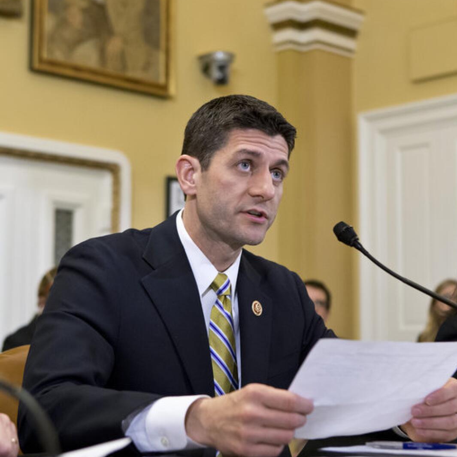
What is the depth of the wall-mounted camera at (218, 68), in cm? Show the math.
Endpoints: (197, 58), (234, 58)
True span ≈ 24.4 cm
Apparent span = 234 - 197 = 37 px
Focal length ≈ 920 px
Depth = focal length × true span / apparent span = 920 × 24.4 / 37 = 606.7 cm
